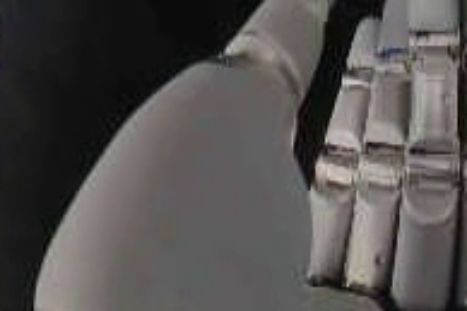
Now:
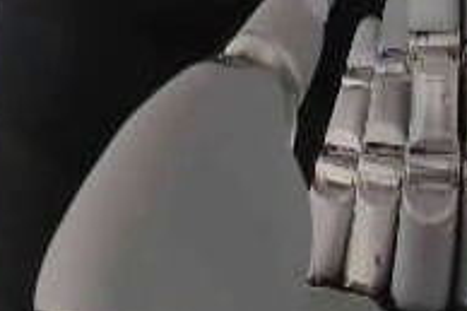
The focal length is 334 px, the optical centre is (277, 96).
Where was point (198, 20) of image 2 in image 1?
[213, 1]
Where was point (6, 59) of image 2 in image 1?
[21, 24]
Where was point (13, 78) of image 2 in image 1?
[27, 43]
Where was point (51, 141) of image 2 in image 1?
[64, 107]
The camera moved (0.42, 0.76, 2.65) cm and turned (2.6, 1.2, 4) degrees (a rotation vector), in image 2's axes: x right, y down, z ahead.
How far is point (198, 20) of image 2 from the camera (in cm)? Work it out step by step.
In image 1: (213, 1)
Lens distortion: too large to triangulate
Depth: about 76.3 cm
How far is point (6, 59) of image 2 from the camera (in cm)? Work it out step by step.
In image 1: (21, 24)
Lens distortion: too large to triangulate
Depth: about 95.3 cm
